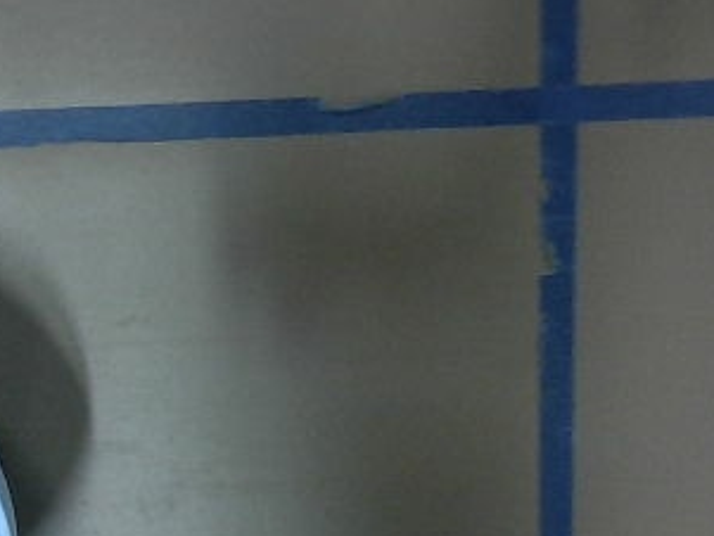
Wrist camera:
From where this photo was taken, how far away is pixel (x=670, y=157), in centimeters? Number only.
29
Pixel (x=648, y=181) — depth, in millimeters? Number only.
295
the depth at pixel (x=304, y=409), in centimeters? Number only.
30
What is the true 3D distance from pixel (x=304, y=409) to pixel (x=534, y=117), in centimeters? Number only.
10
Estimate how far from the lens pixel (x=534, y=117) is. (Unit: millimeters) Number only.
290
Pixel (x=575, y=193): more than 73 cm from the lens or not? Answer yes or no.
No
